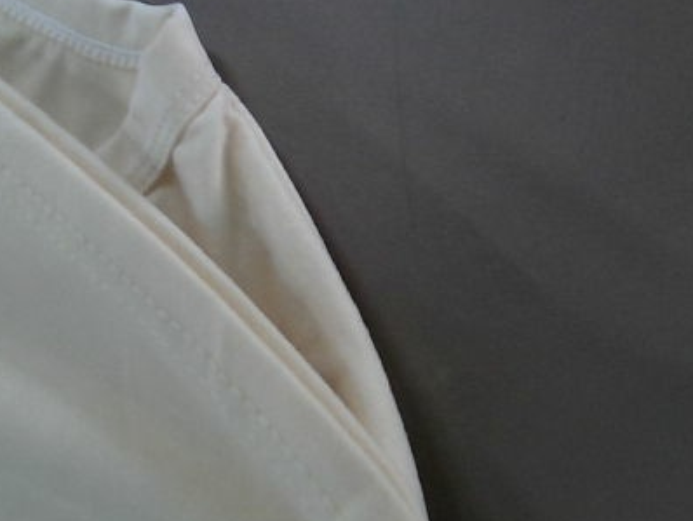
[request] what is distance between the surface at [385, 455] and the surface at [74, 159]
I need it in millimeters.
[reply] It's about 103 mm.
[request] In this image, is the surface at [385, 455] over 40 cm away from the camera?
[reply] no
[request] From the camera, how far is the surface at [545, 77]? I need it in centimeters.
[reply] Estimated at 18.3 cm.
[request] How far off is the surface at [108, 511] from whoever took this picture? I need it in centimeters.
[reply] Roughly 18.3 cm from the viewpoint.
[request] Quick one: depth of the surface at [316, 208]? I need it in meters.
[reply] I'd say 0.191 m.
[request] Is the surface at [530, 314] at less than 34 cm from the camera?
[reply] yes
